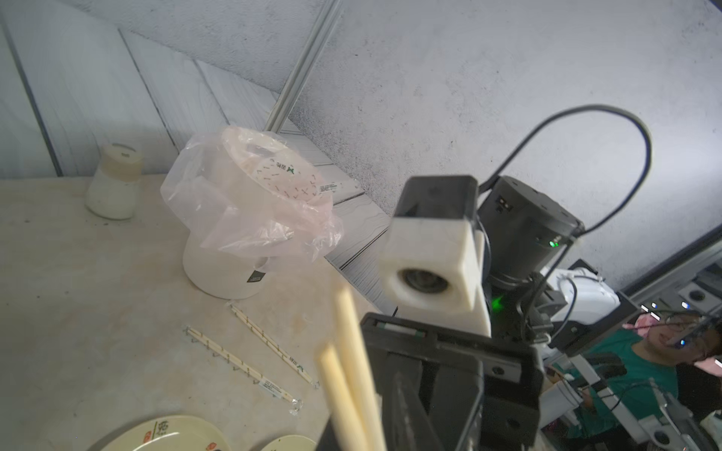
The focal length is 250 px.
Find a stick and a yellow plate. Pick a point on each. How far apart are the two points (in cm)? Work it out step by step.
Stick: pixel (241, 317), depth ≈ 46.0 cm
Yellow plate: pixel (179, 433), depth ≈ 30.5 cm
Gap across the image ≈ 8.7 cm
Depth gap = 46.0 - 30.5 = 15.5 cm
Straight-line distance = sqrt(gap across the image^2 + depth gap^2) = sqrt(8.7^2 + 15.5^2) = 17.8 cm
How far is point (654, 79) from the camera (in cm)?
51.1
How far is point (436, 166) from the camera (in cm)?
68.7
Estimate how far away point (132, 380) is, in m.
0.32
